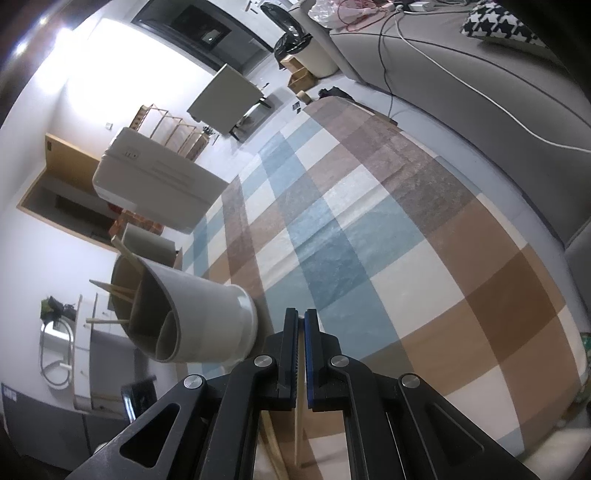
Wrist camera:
Between the spot at pixel <322, 191> and the spot at pixel <382, 227>, the one closer to the camera is the spot at pixel <382, 227>.
Comparing the spot at pixel <178, 112> with the spot at pixel <470, 145>, the nearer to the camera is the spot at pixel <470, 145>.
As far as I can tell, the spot at pixel <341, 425> is 16.8 cm from the camera.
The spot at pixel <265, 437> and the spot at pixel <180, 89> differ in depth, and the closer of them is the spot at pixel <265, 437>.
